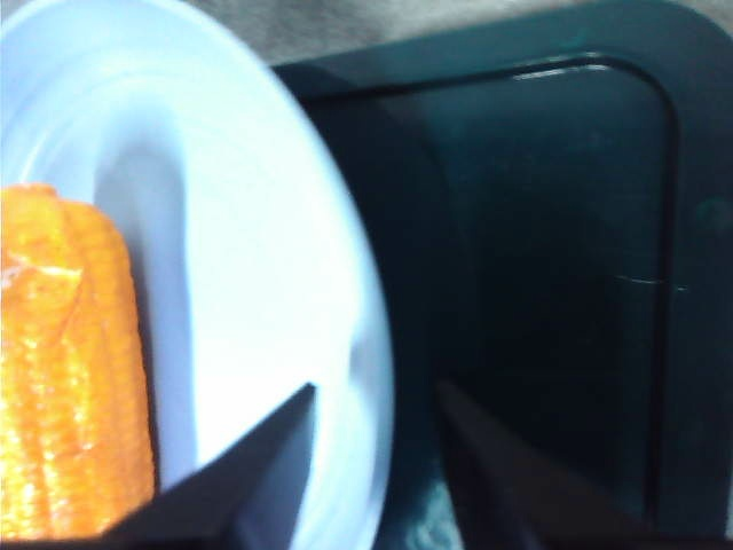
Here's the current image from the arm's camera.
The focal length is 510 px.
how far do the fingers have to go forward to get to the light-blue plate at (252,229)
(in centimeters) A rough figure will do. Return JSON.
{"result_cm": 4}
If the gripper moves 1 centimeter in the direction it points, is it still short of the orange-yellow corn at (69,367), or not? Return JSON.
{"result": true}
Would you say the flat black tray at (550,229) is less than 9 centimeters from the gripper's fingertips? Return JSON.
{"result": true}
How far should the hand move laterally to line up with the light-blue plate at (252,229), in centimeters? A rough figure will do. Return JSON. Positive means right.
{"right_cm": -4}
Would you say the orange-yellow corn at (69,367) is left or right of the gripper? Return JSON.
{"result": "left"}
